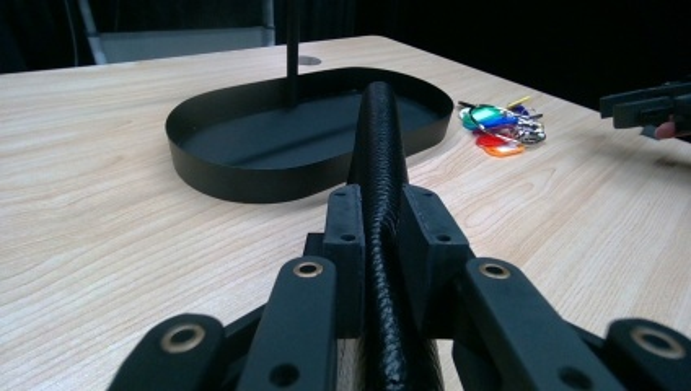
- Pixel (2, 215) vs the wallet at (380, 163): is the first one farther from the camera? Answer in JSON.
- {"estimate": true}
- Pixel (121, 228) vs pixel (646, 243): is the first one farther from the camera? Answer in JSON.
- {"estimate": false}
- Pixel (424, 261) vs pixel (41, 57): is the first one farther from the camera? Answer in JSON.
- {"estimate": false}
- Taking depth into account, what's the distance between the wallet at (380, 163) and pixel (424, 261)? In meters, please. A rough figure will do. Answer in JSON.
- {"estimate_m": 0.08}
- what is distance of pixel (439, 276) to the camera
In meters, please. A rough figure will do. Answer in JSON.
- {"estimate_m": 0.08}
- How far back from the lens is pixel (346, 315)? In meters, please. A rough figure will do. Answer in JSON.
- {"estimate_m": 0.08}
- How far is pixel (439, 276) away from pixel (646, 243)? In meters, please. A rough figure will do. Answer in JSON.
- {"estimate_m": 0.29}
